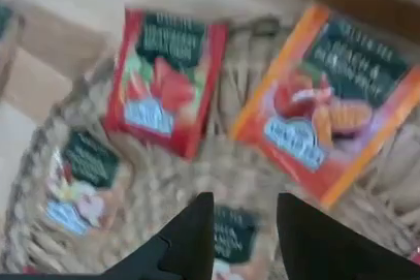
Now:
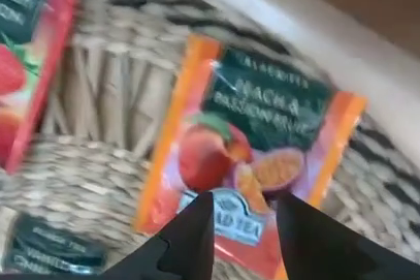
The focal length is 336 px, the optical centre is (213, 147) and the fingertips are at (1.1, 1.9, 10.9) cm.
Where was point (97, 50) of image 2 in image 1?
[243, 69]
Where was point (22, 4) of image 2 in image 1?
[191, 44]
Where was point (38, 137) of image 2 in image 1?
[204, 137]
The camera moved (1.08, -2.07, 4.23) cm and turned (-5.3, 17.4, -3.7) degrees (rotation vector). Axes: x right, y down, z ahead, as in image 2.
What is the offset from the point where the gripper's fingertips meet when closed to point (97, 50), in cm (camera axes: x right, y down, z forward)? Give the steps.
In image 1: (243, 69)
Lens distortion: small
Without the rotation = (243, 69) rotated by (5.3, -17.4, 3.7) degrees = (146, 32)
Parallax in x = 146 - 97 = 49 px
Pixels from centre = 146 - 213 = -67 px
Depth = (focal length * move right - pixels from centre * move ahead) / parallax = (336 * 1.08 - (-67) * 4.23) / 49 = (362.88 - (-283.41)) / 49 = 646.29 / 49 = 13.2 cm
Right of the camera = (x - centre x) * depth / focal length = (97 - 213) * 13.2 / 336 = -4.6 cm
Down from the camera = (y - centre y) * depth / focal length = (50 - 147) * 13.2 / 336 = -3.8 cm
Offset = (right, down, depth) - fingertips = (-4.6, -3.8, 13.2) - (1.1, 1.9, 10.9) = (-5.7, -5.7, 2.3) cm
Between the fingers? no
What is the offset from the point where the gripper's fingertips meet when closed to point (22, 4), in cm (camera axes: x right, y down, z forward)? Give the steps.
In image 1: (191, 44)
Lens distortion: small
Without the rotation = (191, 44) rotated by (5.3, -17.4, 3.7) degrees = (89, -5)
Parallax in x = 89 - 22 = 67 px
Pixels from centre = 89 - 213 = -124 px
Depth = (focal length * move right - pixels from centre * move ahead) / parallax = (336 * 1.08 - (-124) * 4.23) / 67 = (362.88 - (-524.52)) / 67 = 887.4 / 67 = 13.2 cm
Right of the camera = (x - centre x) * depth / focal length = (22 - 213) * 13.2 / 336 = -7.5 cm
Down from the camera = (y - centre y) * depth / focal length = (4 - 147) * 13.2 / 336 = -5.6 cm
Offset = (right, down, depth) - fingertips = (-7.5, -5.6, 13.2) - (1.1, 1.9, 10.9) = (-8.6, -7.5, 2.3) cm
Between the fingers? no
